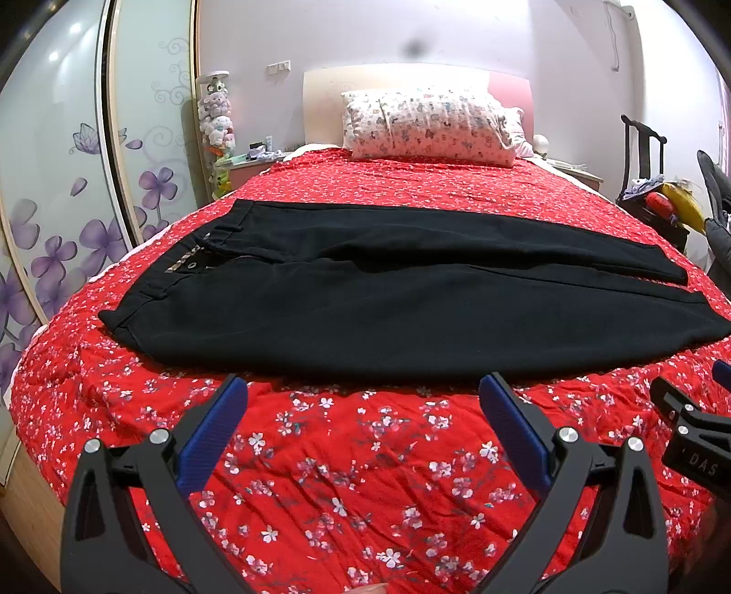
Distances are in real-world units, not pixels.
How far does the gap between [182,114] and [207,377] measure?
2.222m

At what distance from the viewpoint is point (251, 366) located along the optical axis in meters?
0.182

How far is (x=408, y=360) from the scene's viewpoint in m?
0.181

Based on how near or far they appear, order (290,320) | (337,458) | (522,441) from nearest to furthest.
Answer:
(522,441), (337,458), (290,320)

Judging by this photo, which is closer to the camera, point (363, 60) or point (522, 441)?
point (522, 441)

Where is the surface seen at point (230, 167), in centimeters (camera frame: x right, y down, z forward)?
(-87.5, -85.0, 152.8)

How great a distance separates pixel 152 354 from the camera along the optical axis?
0.187m

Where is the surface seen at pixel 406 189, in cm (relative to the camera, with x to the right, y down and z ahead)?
(10.5, -27.5, 66.7)

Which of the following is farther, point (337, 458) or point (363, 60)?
point (363, 60)

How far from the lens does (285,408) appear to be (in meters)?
0.157

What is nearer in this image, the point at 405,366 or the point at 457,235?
the point at 405,366

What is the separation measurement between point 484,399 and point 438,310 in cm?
14.7

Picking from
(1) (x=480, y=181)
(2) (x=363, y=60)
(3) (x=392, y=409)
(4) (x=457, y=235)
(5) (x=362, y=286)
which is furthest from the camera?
(2) (x=363, y=60)

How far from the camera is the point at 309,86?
1424mm

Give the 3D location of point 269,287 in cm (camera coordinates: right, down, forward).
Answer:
(-10.1, -1.2, 28.6)

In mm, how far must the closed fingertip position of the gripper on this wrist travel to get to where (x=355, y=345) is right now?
67

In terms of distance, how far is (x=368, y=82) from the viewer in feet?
4.484

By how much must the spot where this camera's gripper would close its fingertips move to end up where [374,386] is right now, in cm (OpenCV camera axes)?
(0.7, 2.2, 4.4)

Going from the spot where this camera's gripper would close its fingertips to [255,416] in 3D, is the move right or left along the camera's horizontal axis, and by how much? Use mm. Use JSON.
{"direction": "left", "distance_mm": 66}

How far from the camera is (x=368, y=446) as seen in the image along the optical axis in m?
0.136

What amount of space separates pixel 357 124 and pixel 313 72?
2.955 feet

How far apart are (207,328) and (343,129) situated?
5.517 feet

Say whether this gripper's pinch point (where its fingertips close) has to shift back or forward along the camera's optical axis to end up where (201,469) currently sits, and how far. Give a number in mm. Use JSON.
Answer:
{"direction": "back", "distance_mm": 67}

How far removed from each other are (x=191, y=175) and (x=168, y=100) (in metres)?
0.646

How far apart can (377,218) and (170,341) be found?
0.348m

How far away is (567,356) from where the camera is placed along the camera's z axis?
17.6cm

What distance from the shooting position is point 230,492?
0.373 feet
